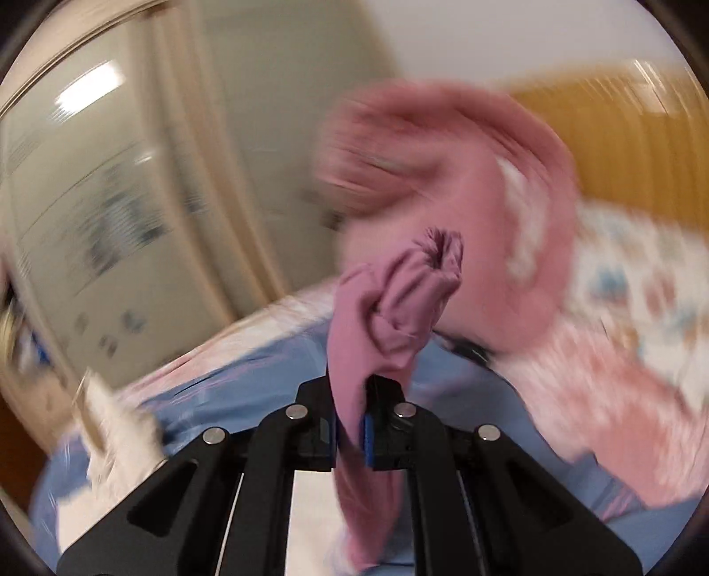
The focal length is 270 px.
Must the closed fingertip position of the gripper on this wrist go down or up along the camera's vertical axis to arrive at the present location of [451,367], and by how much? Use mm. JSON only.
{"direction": "down", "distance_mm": 85}

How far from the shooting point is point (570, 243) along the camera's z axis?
0.410m

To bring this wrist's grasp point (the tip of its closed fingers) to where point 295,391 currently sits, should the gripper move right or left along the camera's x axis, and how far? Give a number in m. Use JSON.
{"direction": "left", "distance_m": 0.102}

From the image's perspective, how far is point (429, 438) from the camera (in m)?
0.069

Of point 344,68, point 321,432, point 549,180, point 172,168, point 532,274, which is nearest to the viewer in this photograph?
point 321,432

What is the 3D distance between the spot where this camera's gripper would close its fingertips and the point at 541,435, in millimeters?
289

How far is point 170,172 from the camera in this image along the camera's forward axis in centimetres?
68.8

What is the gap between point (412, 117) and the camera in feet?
1.562

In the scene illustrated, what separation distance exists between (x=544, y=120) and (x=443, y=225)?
0.563m

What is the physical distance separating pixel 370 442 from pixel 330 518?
23.4 cm

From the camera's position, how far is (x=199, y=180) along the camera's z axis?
2.497 feet

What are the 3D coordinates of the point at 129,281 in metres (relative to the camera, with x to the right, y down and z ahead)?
(-0.746, -0.026, 0.697)

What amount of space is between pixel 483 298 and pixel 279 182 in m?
0.760

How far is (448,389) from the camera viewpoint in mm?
357

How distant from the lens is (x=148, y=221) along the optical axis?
27.22 inches

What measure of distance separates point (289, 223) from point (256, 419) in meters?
0.673

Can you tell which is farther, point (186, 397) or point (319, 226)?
point (319, 226)

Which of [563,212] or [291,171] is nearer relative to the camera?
[563,212]

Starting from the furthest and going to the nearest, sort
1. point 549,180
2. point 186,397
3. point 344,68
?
point 344,68 → point 186,397 → point 549,180

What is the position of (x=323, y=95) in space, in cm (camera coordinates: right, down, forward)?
(-10.5, -73.3, 84.3)

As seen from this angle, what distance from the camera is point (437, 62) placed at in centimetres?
74.4

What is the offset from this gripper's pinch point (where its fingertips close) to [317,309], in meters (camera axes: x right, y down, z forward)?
(-0.095, 0.021, 0.623)

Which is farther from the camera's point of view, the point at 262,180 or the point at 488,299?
the point at 262,180

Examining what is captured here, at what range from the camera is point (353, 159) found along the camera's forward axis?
482 mm

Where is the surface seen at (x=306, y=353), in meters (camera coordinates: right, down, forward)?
(-0.096, 0.139, 0.573)

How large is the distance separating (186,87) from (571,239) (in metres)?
1.222

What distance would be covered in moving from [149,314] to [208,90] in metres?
0.807
